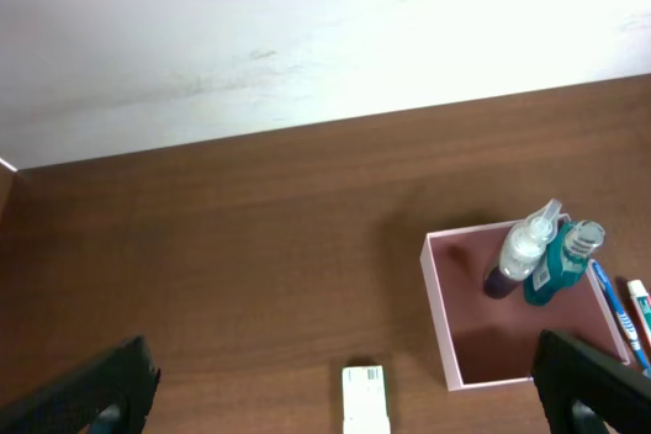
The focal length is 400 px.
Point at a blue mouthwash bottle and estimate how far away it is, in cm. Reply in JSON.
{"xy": [562, 265], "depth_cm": 45.7}
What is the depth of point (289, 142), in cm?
73.8
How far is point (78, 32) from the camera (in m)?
0.535
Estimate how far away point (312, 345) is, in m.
0.567
